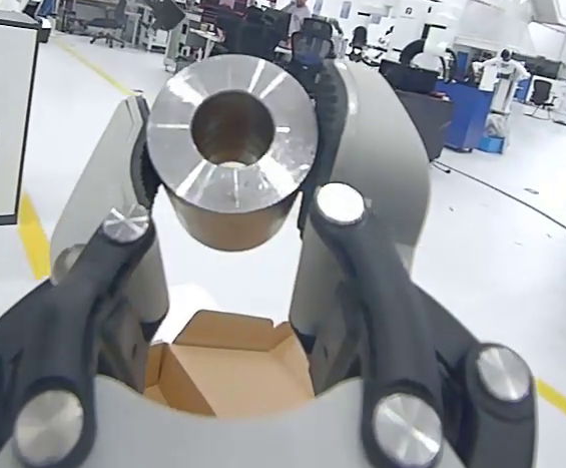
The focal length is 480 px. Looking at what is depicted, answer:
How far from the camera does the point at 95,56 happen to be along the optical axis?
204.08 inches

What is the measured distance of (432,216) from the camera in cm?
306.2

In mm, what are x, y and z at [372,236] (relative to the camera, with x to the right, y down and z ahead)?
(15, 0, 88)

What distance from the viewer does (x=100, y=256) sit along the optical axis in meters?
0.085

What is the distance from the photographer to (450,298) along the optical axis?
2264 mm

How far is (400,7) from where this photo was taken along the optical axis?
3.814 metres

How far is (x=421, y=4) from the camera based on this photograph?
362.3cm

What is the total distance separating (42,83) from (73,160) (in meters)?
1.693

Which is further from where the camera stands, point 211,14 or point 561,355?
point 211,14

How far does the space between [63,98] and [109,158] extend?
405.3 cm

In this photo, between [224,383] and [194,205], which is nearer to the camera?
[194,205]

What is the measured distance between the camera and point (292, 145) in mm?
111

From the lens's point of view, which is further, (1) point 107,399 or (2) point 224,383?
(2) point 224,383

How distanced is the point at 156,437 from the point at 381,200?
0.196 feet

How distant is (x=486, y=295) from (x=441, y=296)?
0.250m

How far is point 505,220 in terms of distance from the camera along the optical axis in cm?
322.9

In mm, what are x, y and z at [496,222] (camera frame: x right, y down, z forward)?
(1330, -66, 3163)

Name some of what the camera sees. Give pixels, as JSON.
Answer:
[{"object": "metal sleeve", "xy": [231, 153]}]
